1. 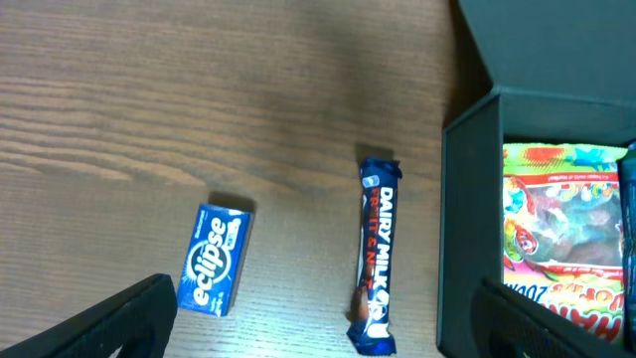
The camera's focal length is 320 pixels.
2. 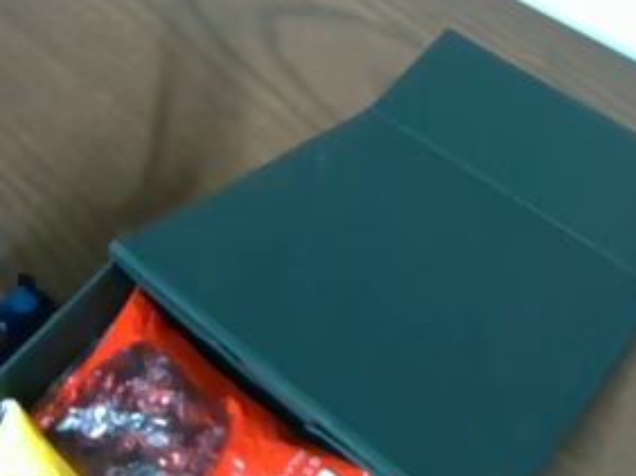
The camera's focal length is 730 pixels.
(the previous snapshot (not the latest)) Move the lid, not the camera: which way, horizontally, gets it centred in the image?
left
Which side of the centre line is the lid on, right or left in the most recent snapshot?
right
